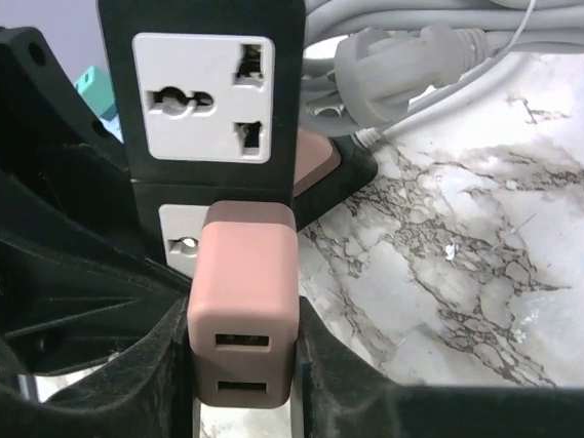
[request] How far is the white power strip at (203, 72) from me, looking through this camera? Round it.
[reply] 10 cm.
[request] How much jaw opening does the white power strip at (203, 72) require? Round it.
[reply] 3 cm.
